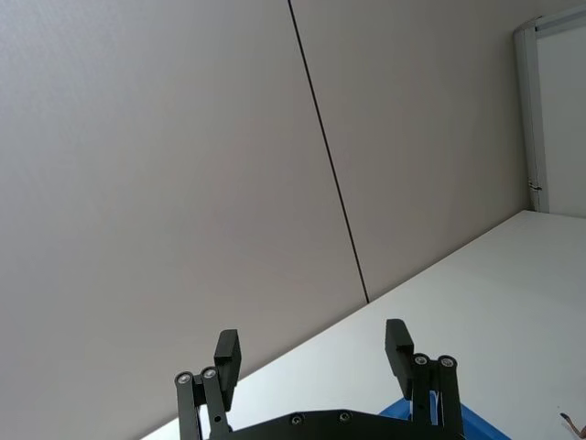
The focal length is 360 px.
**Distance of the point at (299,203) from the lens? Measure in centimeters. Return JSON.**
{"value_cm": 52.5}

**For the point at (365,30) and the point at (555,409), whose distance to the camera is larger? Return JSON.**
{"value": "point at (365,30)"}

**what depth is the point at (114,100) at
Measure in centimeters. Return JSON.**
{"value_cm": 40.2}

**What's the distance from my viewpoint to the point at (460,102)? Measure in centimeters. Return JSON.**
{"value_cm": 62.9}

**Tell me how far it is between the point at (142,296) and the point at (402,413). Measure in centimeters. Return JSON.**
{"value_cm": 32.1}

